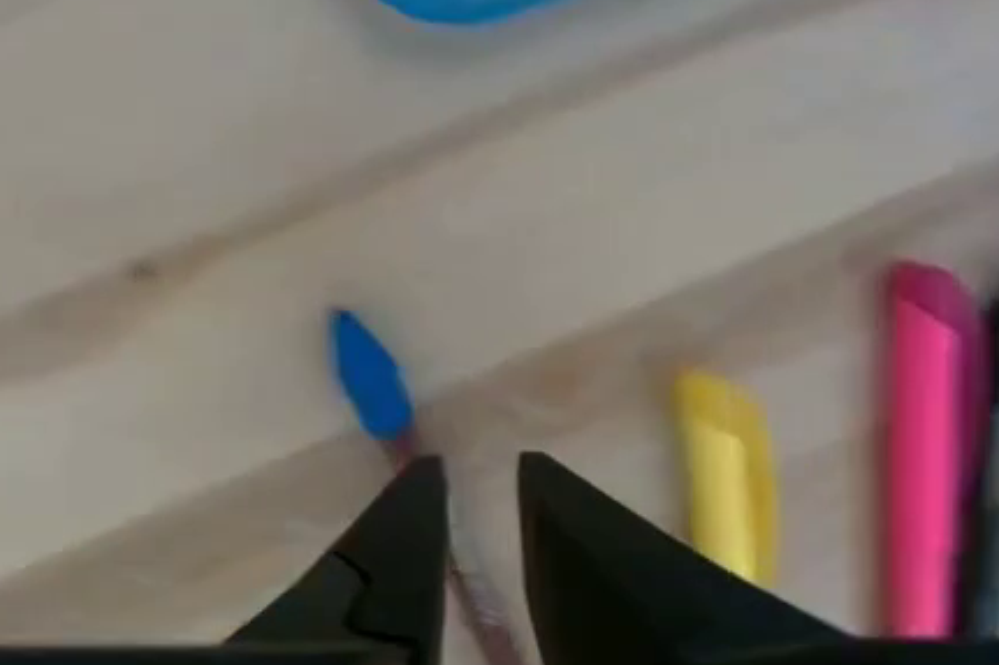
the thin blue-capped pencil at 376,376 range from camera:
0.146 metres
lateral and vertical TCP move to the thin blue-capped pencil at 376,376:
Left: 0.015 metres, up: 0.000 metres
